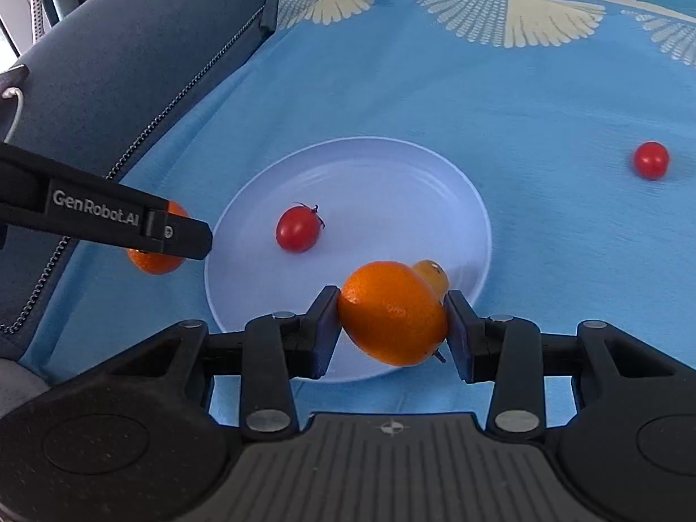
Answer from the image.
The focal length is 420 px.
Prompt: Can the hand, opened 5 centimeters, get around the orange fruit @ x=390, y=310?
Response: Yes.

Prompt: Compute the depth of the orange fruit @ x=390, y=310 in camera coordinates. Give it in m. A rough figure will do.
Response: 0.12

